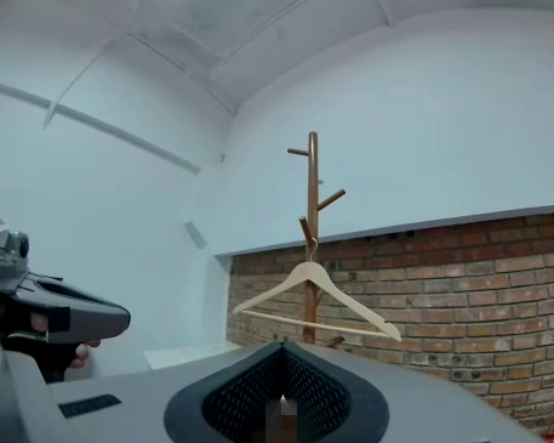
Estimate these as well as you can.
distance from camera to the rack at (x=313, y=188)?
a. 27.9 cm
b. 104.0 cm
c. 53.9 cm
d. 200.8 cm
c

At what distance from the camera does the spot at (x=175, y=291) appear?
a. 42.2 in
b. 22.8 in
a

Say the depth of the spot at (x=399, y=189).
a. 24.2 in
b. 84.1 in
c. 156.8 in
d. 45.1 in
a

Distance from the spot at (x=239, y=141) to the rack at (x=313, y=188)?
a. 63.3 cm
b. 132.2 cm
b

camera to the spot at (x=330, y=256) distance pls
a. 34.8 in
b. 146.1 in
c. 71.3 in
a

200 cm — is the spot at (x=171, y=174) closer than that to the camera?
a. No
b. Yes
b

